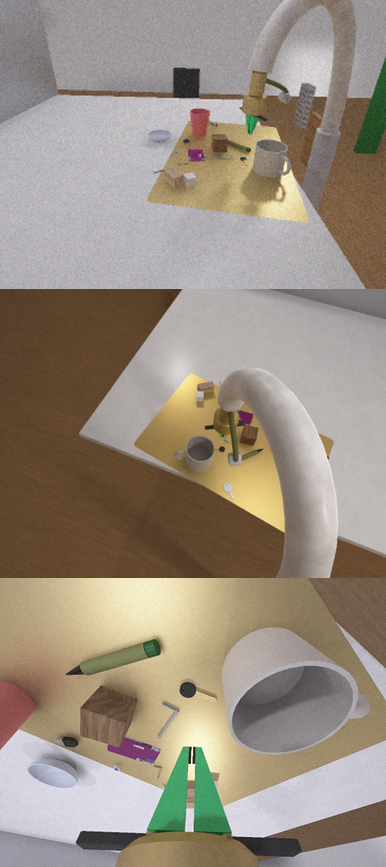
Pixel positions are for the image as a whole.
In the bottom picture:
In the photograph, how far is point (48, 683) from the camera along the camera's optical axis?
0.733 ft

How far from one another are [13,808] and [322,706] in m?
0.817

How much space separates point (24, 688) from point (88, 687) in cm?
8.9

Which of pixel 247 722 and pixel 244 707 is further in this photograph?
pixel 244 707

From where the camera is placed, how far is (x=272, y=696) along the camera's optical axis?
212mm

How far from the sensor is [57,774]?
366mm

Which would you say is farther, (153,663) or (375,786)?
(375,786)

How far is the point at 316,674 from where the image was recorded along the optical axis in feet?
0.535

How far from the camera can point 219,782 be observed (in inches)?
14.21

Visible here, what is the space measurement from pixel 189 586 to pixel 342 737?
0.935ft

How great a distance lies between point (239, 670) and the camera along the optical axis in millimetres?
140

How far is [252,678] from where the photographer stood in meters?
0.118

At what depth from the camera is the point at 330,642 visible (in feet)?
0.564

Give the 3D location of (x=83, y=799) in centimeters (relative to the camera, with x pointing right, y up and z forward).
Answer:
(-29.3, -20.6, 46.0)

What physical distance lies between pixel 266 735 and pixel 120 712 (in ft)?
0.540

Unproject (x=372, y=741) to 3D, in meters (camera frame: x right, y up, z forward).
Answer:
(0.268, -0.029, 0.258)

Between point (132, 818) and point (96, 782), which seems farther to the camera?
point (132, 818)
